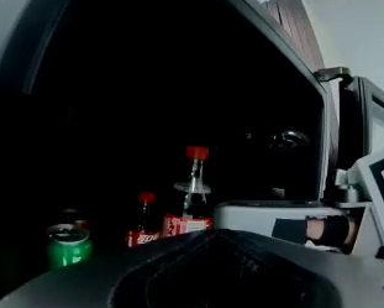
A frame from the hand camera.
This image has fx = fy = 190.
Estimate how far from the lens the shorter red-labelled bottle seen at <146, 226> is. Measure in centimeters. 30.4
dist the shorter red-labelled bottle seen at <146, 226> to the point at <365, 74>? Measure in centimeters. 171.0
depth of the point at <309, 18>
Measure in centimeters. 59.9
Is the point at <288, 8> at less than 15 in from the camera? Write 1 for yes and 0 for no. 0
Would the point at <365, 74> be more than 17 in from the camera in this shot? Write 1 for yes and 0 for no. 1
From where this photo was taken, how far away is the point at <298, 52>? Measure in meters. 0.179
